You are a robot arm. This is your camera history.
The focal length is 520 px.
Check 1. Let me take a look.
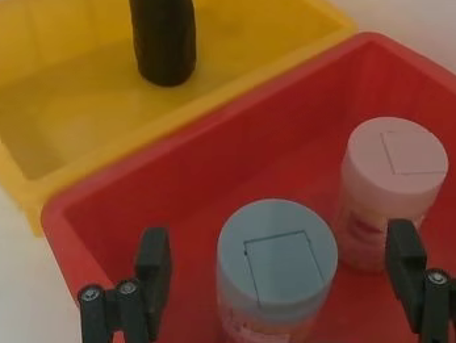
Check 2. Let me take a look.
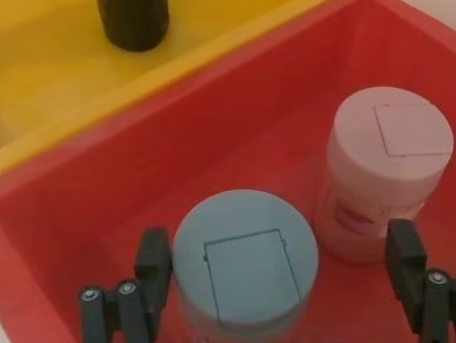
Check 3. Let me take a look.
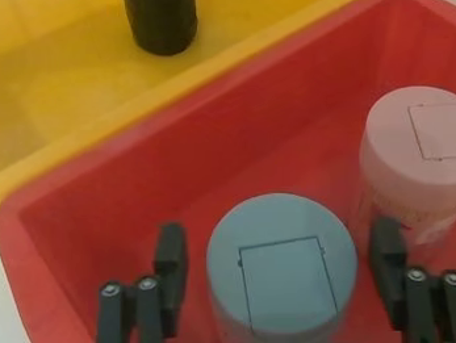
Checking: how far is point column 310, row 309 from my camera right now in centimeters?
approx. 16.5 cm
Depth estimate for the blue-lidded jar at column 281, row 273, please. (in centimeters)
approx. 16.8 cm
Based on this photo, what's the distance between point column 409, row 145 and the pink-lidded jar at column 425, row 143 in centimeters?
approx. 0.6 cm
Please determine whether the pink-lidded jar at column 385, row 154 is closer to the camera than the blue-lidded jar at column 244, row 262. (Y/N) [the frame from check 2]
N
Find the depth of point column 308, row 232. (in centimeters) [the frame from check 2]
approx. 17.5 cm
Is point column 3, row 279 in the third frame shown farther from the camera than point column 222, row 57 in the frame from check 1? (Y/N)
N
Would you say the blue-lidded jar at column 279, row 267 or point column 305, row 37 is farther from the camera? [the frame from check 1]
point column 305, row 37
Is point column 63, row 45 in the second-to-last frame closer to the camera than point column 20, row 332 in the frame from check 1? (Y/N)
N
